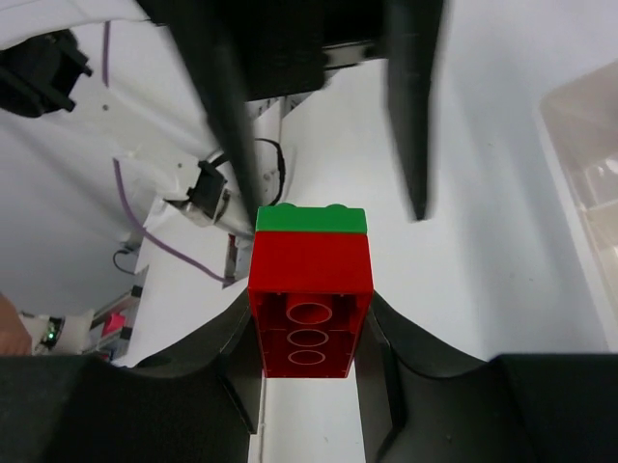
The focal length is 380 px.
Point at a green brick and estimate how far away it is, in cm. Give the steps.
Location: (282, 217)
Edge pixels: (258, 216), (365, 219)
Size in pixels = sqrt((365 - 258)**2 + (219 - 216)**2) = 107 px
Real size ~ 3.1 cm
Depth = focal length * real size / size in pixels = 380 * 3.1 / 107 = 11.0 cm
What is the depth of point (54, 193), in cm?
118.3
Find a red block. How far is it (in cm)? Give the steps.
Location: (310, 279)
Edge pixels: (251, 304), (368, 304)
Size in pixels = 368 - 251 = 117 px
Real size ~ 3.1 cm
Depth = focal length * real size / size in pixels = 380 * 3.1 / 117 = 10.1 cm
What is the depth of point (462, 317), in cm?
34.8
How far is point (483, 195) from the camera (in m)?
0.380
